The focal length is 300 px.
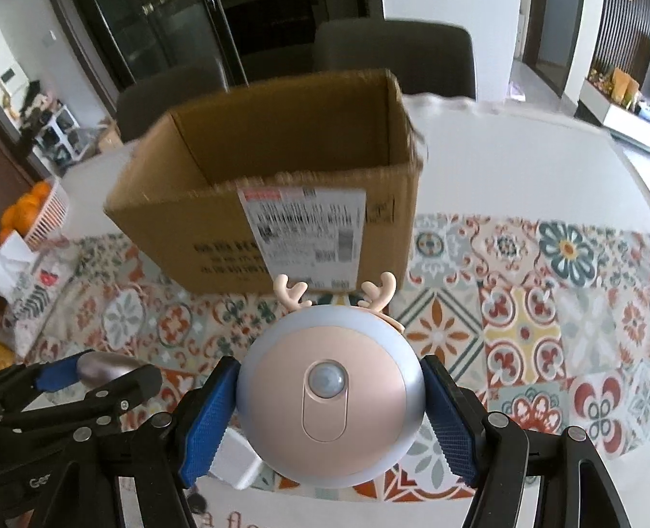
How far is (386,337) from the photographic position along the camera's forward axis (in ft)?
0.32

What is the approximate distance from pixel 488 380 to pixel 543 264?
0.493ft

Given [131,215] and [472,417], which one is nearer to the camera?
[472,417]

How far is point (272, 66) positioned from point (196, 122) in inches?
110.51

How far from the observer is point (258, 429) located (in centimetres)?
9.0

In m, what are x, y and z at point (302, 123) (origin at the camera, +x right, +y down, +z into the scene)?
(-0.023, -0.141, 0.274)

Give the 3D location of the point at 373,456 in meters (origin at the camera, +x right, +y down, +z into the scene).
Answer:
(0.016, 0.063, 0.083)

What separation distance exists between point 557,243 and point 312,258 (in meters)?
0.29

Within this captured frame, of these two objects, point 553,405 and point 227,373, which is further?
point 553,405

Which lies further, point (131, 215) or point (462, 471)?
point (131, 215)

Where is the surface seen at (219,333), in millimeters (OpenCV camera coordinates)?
(-109, 70, 285)

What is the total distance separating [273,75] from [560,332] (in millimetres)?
2793

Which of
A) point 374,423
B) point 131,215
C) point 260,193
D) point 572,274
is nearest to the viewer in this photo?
point 374,423

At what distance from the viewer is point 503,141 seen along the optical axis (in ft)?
1.25

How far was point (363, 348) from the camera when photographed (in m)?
0.09

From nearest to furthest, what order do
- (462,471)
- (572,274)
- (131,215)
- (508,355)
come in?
(462,471)
(131,215)
(508,355)
(572,274)

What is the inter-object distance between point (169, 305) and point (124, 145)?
1.805ft

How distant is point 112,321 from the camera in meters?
0.32

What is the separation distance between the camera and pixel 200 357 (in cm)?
27.4

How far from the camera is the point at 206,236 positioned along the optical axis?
0.672 ft

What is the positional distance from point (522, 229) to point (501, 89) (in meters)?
1.31

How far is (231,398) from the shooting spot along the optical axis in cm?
9.7

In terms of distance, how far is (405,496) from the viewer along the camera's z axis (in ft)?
0.60
